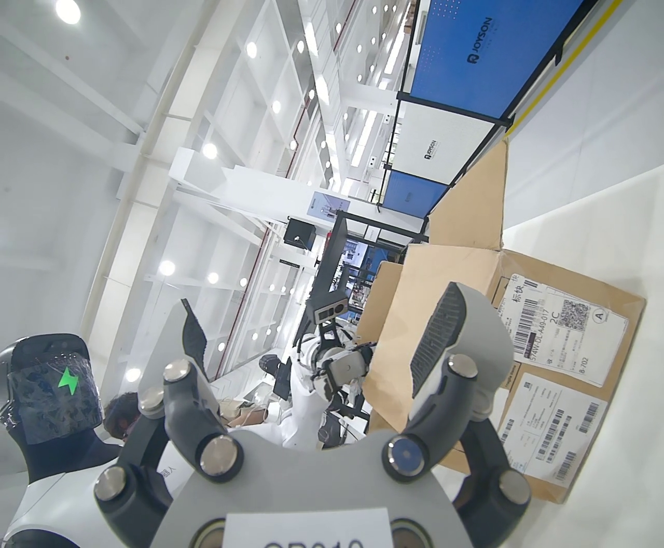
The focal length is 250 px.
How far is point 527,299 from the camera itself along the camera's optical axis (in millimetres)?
247

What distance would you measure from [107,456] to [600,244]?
2.852ft

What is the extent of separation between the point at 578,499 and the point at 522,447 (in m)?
0.08

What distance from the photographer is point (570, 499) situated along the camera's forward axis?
0.774 feet

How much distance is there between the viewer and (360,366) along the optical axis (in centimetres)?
38.2

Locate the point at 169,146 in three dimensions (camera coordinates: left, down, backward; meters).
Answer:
(2.234, -1.825, -3.399)

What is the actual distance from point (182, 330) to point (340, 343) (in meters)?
0.36

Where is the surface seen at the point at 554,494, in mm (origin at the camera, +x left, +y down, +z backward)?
(-236, 226, -236)

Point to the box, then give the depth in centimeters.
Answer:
(451, 270), 31.2 centimeters

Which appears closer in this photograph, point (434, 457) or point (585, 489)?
point (434, 457)

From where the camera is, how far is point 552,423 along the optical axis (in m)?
0.24

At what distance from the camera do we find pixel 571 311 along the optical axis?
0.786 ft

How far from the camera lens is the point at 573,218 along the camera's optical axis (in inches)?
14.56

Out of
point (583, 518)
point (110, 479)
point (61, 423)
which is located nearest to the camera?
point (110, 479)

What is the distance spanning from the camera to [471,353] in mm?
76

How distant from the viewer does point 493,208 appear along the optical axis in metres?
0.27

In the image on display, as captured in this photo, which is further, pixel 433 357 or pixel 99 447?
pixel 99 447

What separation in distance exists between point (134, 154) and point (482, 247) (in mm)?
4498
